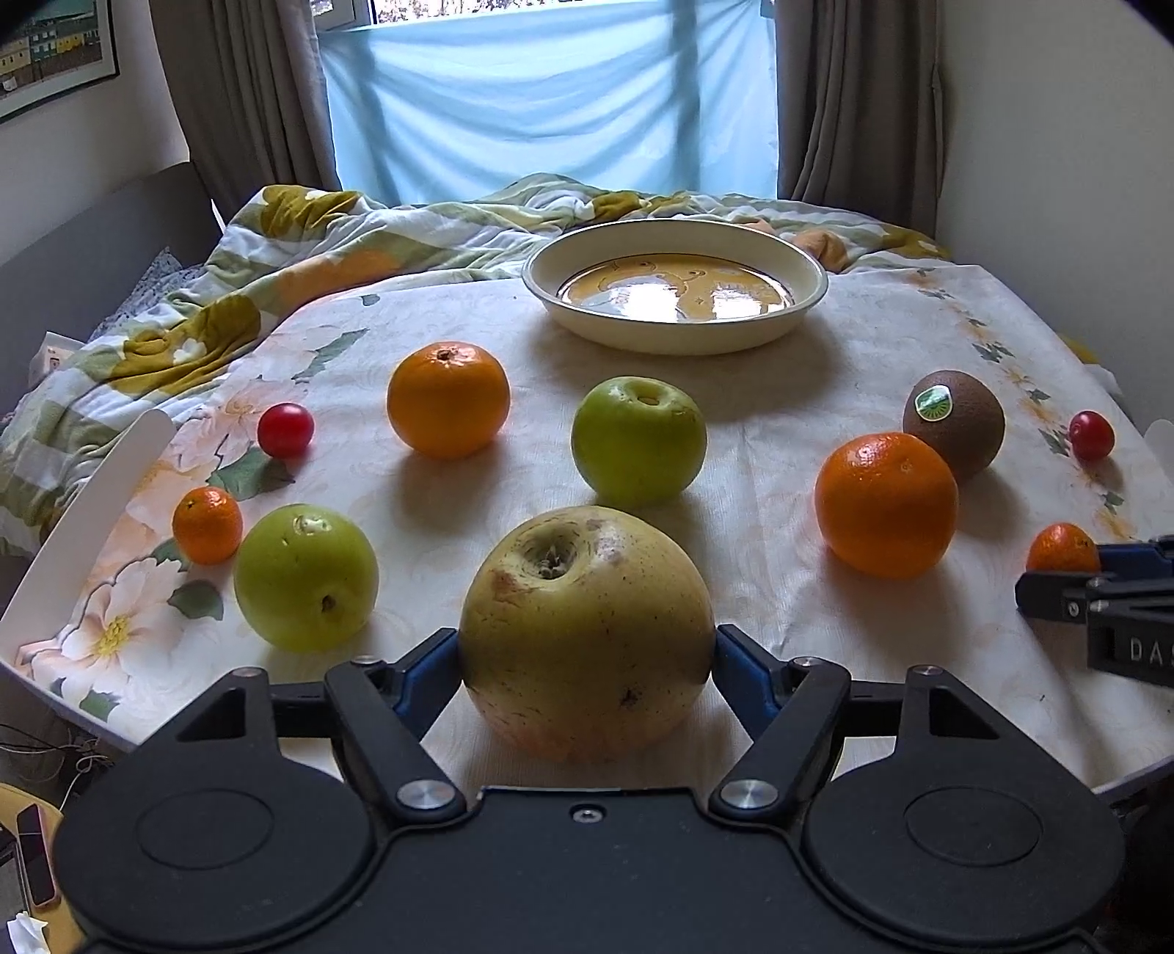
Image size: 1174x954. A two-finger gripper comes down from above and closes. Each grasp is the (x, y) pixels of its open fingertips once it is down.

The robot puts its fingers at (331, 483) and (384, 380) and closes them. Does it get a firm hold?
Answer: No

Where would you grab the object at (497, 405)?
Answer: [[368, 456], [533, 381]]

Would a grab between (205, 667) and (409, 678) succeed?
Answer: No

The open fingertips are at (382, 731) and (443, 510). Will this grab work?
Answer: No

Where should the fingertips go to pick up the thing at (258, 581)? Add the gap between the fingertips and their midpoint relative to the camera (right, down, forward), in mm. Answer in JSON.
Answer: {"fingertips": [[241, 660], [398, 536]], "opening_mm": 75, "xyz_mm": [-94, 29, 174]}

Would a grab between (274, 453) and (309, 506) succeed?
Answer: No

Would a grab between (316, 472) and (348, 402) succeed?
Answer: No

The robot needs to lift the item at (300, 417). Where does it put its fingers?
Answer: [[232, 473], [344, 404]]

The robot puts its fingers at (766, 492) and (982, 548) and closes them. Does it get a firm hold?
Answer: Yes

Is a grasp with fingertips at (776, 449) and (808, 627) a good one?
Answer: No

